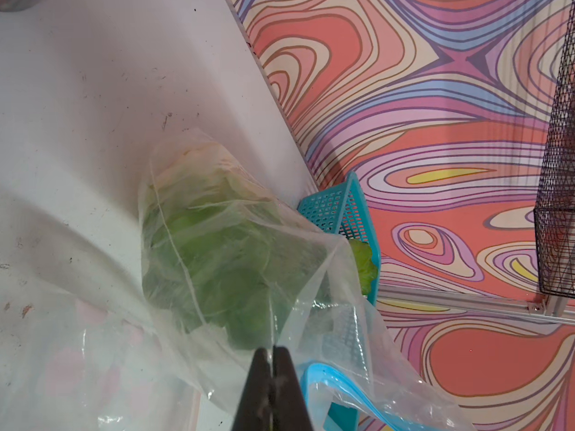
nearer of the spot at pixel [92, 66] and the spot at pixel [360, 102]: the spot at pixel [92, 66]
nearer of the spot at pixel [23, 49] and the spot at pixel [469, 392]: the spot at pixel [23, 49]
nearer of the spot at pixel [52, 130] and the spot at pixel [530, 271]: the spot at pixel [52, 130]
